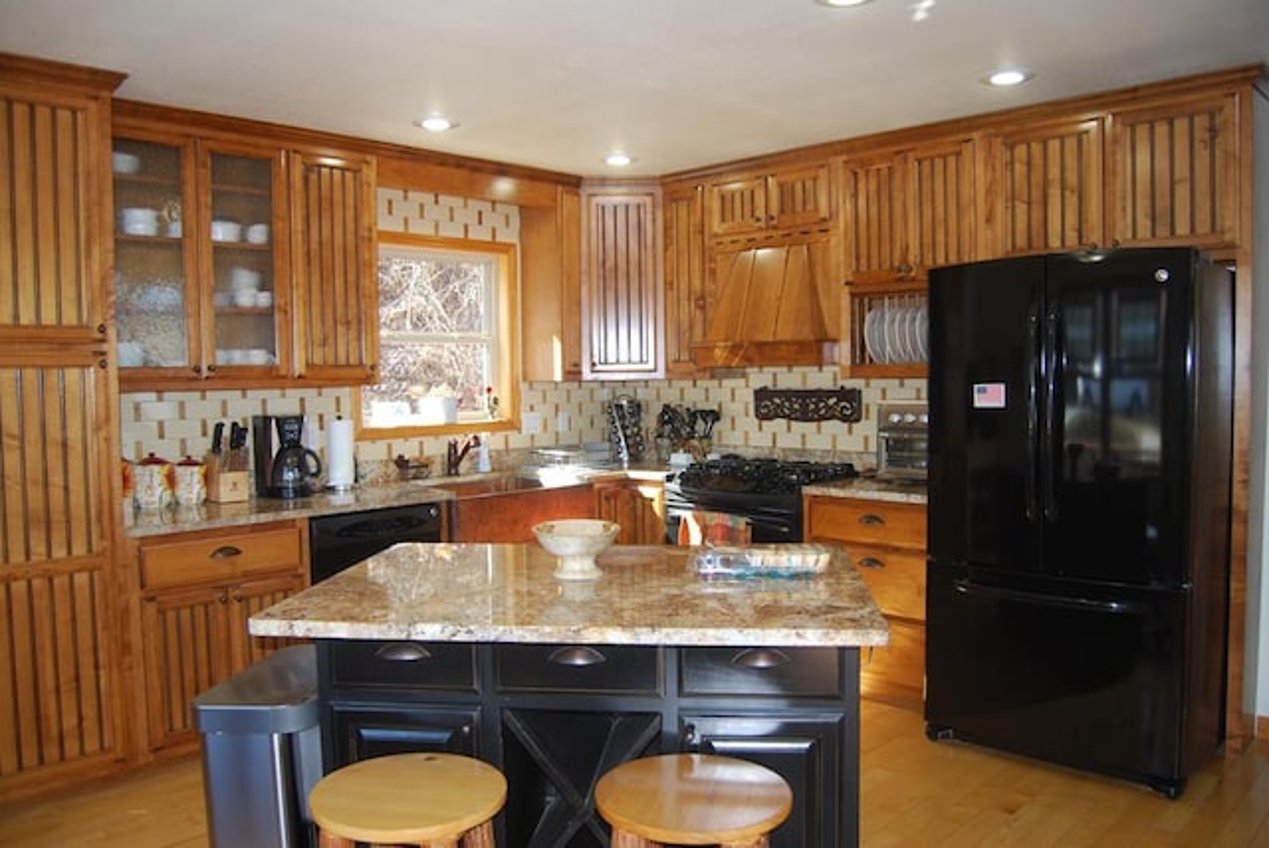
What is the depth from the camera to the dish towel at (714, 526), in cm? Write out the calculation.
Edge pixels: (678, 528), (751, 528)
Real size across the line of sight ≈ 34.0 cm
Apparent size = 751 - 678 = 73 px
Focal length ≈ 1040 px
Distance from the camera = focal length * real size / apparent size = 1040 * 34.0 / 73 = 484.4 cm
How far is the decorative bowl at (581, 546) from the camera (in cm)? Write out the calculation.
Edge pixels: (532, 531), (619, 531)
Real size across the line of sight ≈ 22.0 cm
Apparent size = 619 - 532 = 87 px
Distance from the camera = focal length * real size / apparent size = 1040 * 22.0 / 87 = 263.0 cm
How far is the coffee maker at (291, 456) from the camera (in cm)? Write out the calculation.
Edge pixels: (287, 414), (287, 499)
Real size across the line of sight ≈ 36.0 cm
Apparent size = 499 - 414 = 85 px
Distance from the camera = focal length * real size / apparent size = 1040 * 36.0 / 85 = 440.5 cm
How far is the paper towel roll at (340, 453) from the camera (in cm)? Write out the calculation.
Edge pixels: (339, 416), (340, 491)
Real size across the line of sight ≈ 33.1 cm
Apparent size = sqrt((340 - 339)^2 + (491 - 416)^2) = 75 px
Distance from the camera = focal length * real size / apparent size = 1040 * 33.1 / 75 = 459.0 cm
